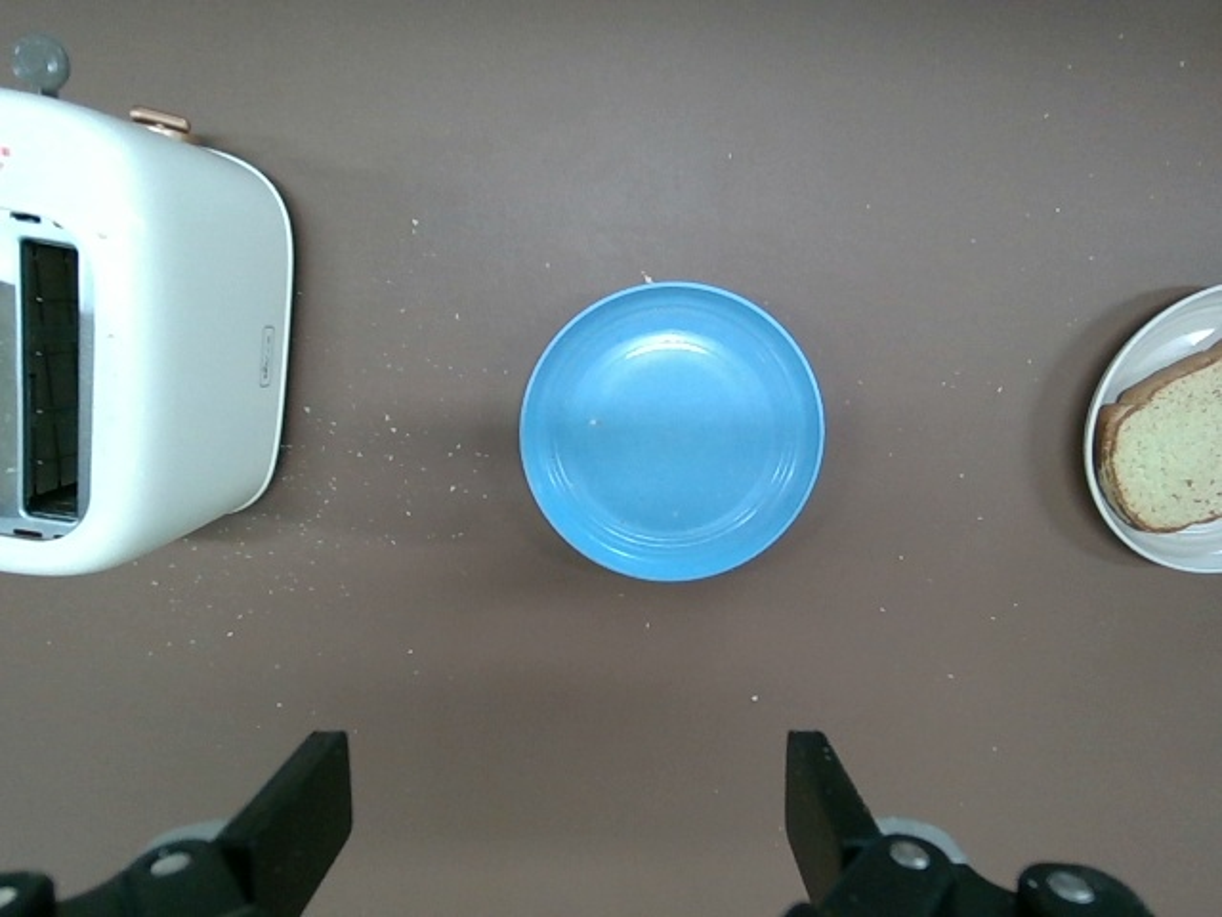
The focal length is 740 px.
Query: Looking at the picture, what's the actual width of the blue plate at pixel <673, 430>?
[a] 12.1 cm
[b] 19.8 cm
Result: b
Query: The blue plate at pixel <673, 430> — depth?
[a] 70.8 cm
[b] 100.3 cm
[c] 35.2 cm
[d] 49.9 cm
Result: d
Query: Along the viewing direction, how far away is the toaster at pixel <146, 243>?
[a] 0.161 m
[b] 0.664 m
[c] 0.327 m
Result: c
